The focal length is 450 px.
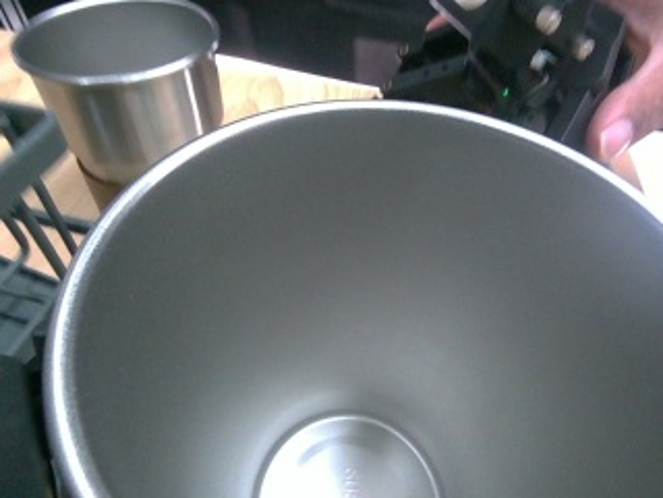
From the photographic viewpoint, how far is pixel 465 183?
0.08 m

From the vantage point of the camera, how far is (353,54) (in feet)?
3.75

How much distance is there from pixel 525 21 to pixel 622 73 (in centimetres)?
4.1

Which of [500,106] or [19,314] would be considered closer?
[19,314]

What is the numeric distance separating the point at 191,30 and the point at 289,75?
0.456ft

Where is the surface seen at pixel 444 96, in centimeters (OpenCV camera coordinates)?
(5.3, -7.2, 21.1)

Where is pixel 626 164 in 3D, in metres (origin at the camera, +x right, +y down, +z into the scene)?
(0.185, -0.052, 0.279)

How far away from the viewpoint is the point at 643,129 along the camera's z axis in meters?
0.16

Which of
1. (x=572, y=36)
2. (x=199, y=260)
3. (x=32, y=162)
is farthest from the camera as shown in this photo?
(x=572, y=36)

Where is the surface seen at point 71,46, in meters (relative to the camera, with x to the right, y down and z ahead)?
(-0.112, -0.087, 0.190)

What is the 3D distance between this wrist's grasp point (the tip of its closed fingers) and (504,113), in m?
0.11

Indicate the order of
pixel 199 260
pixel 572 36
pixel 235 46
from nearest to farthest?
pixel 199 260, pixel 572 36, pixel 235 46

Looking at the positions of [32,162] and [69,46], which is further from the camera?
[69,46]

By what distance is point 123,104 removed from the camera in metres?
0.17

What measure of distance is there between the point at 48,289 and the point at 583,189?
0.17 m

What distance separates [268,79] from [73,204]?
0.17 meters

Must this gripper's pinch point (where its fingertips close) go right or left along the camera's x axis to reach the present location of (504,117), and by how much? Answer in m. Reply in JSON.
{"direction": "right", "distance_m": 0.059}

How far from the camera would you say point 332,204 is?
0.293ft

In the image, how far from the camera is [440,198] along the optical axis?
0.09 meters

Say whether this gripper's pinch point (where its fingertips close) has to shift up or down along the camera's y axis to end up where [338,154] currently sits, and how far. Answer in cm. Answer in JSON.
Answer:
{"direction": "up", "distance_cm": 2.4}

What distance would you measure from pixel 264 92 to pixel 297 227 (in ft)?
0.84

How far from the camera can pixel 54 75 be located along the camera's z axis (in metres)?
0.16

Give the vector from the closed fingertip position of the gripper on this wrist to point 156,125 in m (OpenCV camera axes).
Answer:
(-0.080, -0.056, 0.066)

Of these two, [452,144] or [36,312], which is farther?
[36,312]

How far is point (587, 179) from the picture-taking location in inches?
2.80

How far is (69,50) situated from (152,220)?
17.0cm

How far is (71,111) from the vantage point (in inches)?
6.70
